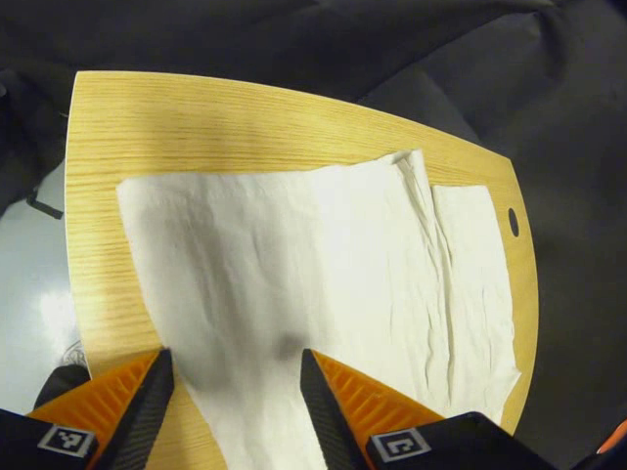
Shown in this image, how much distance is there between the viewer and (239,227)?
17.1 cm

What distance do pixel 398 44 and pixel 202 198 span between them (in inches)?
21.74

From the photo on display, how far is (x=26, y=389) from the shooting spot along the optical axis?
1.690 ft

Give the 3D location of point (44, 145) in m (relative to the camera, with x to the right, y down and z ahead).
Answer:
(-0.708, -0.289, 0.581)

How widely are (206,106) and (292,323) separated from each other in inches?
6.35

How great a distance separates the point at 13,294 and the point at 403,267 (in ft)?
3.206

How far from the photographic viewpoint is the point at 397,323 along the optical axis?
23.1cm

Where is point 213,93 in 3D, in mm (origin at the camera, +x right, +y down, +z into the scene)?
(-60, -105, 177)

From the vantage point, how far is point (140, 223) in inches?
5.34

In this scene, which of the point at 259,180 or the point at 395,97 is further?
the point at 395,97

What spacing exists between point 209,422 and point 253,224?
0.134 m

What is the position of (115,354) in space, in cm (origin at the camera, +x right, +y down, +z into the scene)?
(-9.2, 6.8, 12.0)

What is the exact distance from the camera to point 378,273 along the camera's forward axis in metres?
0.228

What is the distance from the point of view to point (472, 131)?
0.581m

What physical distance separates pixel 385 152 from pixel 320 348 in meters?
0.192

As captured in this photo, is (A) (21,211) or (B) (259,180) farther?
(A) (21,211)

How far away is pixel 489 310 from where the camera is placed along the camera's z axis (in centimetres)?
34.9

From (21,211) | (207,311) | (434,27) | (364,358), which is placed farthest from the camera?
(21,211)

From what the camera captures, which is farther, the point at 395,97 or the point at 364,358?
the point at 395,97

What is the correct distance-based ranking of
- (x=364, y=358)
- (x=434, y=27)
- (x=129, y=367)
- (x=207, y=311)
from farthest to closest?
(x=434, y=27)
(x=364, y=358)
(x=207, y=311)
(x=129, y=367)

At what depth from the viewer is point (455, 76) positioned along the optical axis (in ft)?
1.693

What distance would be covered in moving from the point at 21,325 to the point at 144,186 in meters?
0.904

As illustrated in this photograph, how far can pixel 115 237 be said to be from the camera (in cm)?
13.0
